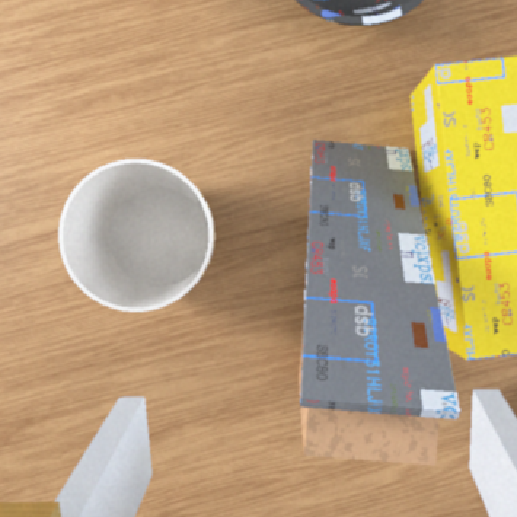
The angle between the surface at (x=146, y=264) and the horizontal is 0°.
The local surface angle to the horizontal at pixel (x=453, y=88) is 0°.
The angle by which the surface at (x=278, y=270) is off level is 0°.
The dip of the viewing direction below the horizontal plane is 87°.
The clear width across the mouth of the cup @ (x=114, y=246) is 7.6 centimeters.
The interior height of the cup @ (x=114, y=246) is 5.7 centimeters.
